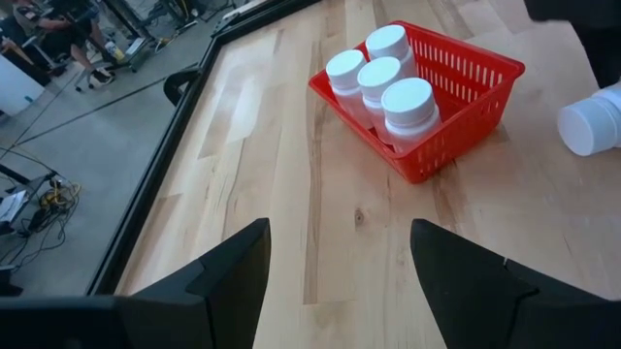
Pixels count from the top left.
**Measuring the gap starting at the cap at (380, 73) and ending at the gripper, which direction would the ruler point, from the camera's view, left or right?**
left

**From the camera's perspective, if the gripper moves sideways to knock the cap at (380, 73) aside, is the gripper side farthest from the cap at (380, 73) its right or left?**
left

